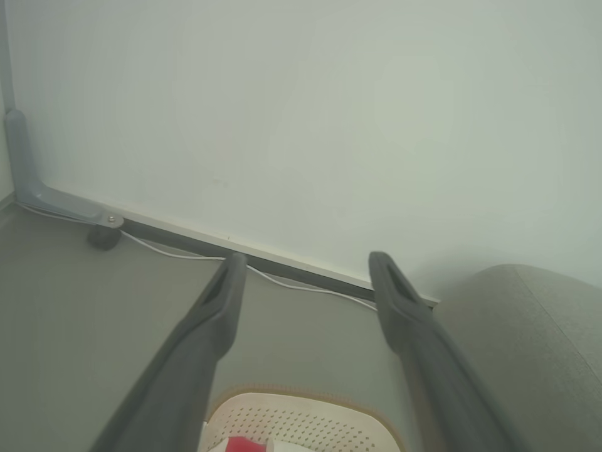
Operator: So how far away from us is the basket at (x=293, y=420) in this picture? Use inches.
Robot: about 17.8 in
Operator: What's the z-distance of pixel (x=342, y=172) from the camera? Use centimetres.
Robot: about 64.4 cm
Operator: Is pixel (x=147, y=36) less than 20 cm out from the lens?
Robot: no
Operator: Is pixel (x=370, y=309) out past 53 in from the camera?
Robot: no
